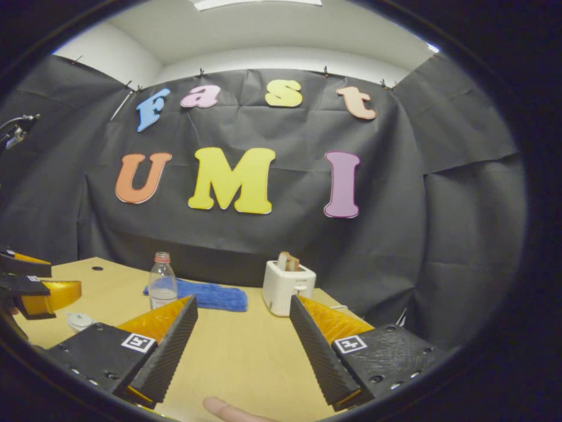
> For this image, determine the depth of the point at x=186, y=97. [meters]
0.923
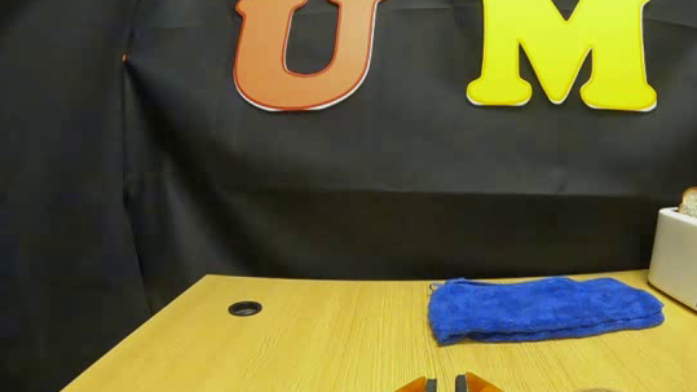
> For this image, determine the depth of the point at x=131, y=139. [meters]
0.766
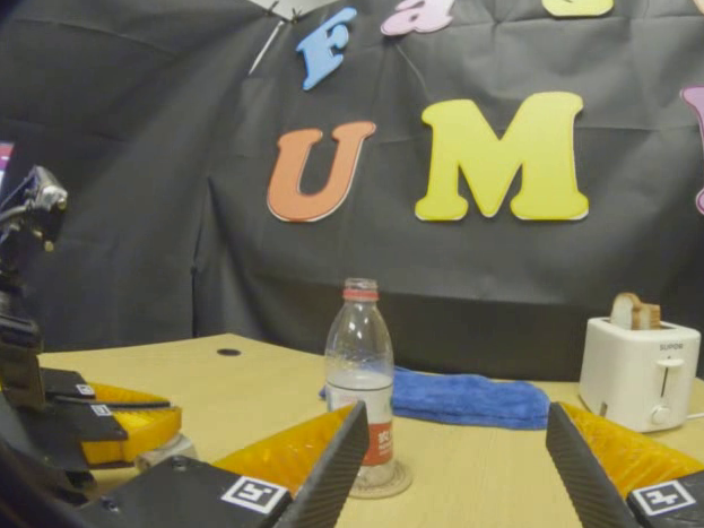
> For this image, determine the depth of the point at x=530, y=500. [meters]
0.248
